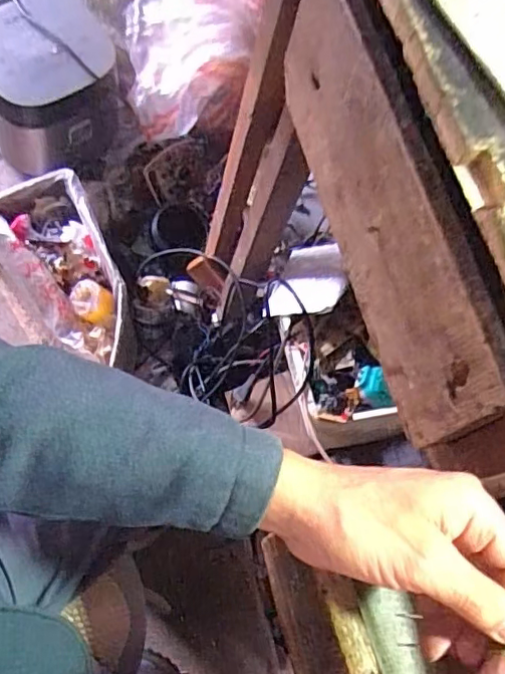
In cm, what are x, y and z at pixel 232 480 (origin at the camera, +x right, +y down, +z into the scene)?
(-1.1, 7.5, 27.8)

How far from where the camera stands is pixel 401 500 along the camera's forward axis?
27.2cm

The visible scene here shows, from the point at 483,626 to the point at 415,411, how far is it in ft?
0.76

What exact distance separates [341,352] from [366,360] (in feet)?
0.13

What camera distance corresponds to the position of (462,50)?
1.223 ft

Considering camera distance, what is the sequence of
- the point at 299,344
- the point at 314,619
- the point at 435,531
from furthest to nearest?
the point at 299,344
the point at 314,619
the point at 435,531

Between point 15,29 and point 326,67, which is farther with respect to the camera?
point 15,29

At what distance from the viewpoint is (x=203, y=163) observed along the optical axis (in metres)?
1.22

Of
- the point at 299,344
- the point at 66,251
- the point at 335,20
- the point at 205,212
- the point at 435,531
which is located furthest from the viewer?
the point at 205,212

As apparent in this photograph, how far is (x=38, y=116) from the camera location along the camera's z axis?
1.06m

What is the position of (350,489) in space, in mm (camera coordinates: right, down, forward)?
(48, 79, 278)

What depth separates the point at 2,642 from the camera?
0.41 m

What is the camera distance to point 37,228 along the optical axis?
0.99m

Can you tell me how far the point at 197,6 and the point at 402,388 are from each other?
90.6 centimetres

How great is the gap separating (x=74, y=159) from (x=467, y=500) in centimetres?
111.2

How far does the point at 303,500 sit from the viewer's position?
27.6 cm

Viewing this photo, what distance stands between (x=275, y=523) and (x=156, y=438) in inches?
3.03

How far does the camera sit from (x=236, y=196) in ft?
3.51

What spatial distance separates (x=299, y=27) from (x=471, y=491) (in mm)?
462

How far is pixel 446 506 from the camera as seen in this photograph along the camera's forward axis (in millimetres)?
275

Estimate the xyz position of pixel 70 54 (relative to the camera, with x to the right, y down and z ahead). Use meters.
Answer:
(-0.321, -0.469, 1.064)

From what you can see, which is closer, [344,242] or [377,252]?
[377,252]

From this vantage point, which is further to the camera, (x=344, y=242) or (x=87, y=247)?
(x=87, y=247)
